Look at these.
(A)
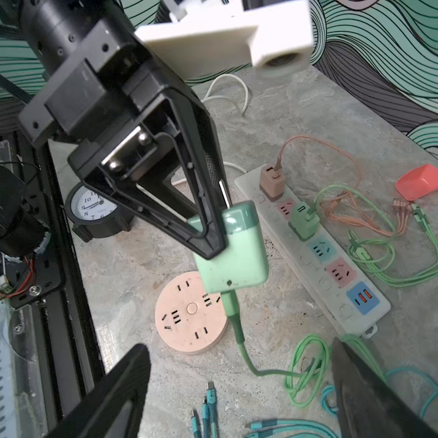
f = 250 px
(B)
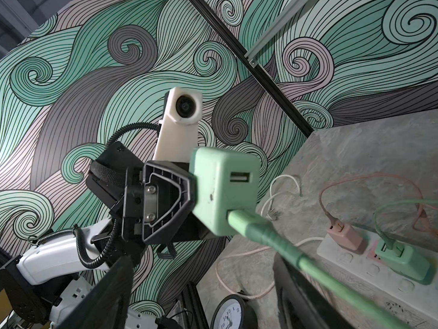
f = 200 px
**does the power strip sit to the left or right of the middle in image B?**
right

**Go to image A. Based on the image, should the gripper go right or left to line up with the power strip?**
right

